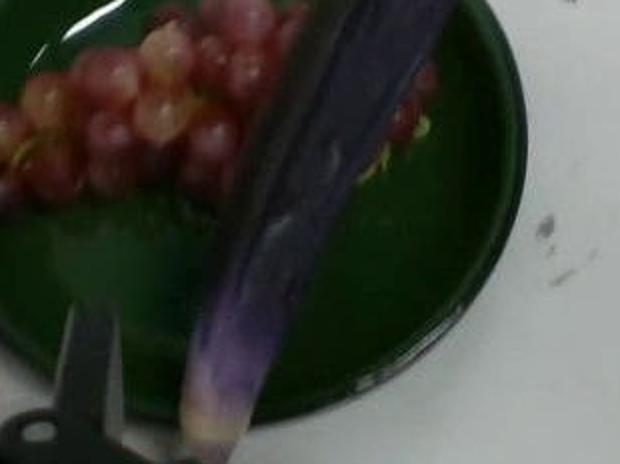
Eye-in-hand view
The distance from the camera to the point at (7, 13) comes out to 46.4 cm.
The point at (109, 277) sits 45.1 cm from the camera.
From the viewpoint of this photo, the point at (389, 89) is 38.3 cm away.
